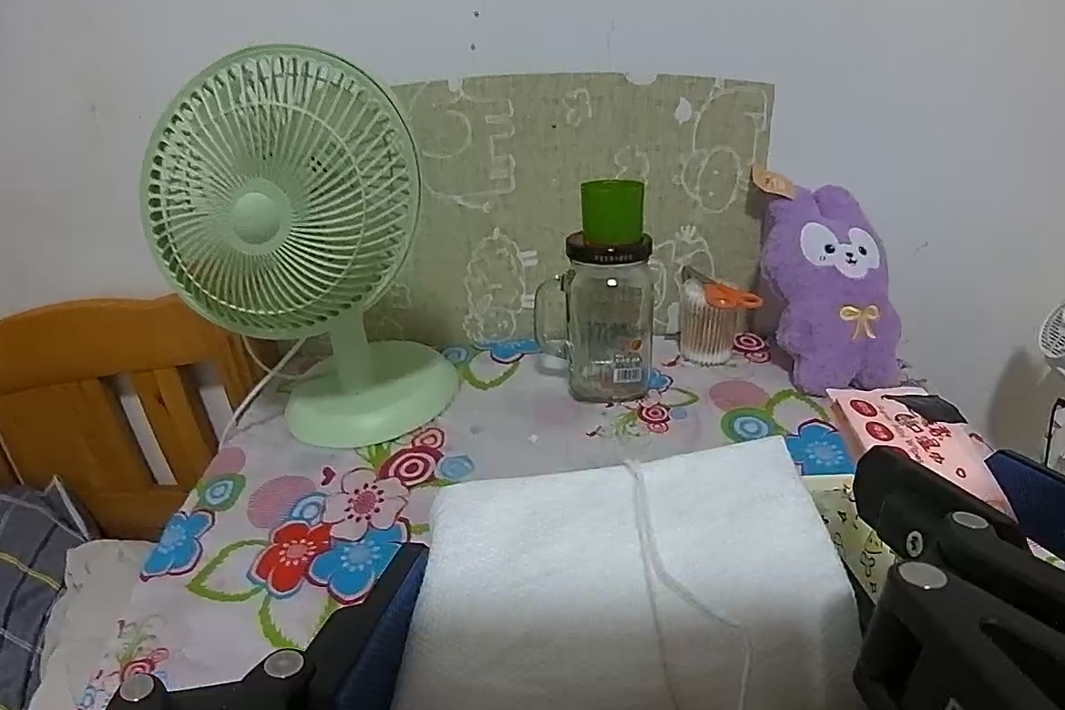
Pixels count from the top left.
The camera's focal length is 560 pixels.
<question>What would you say the width of the green lid located at (609, 203) is? (in mm) Reply in plain English.</question>
<answer>Close to 48 millimeters.</answer>
<question>Can you tell me which is farther away, the green desk fan located at (280, 183) or the green lid located at (609, 203)? Reply in plain English.</question>
<answer>That would be the green lid.</answer>
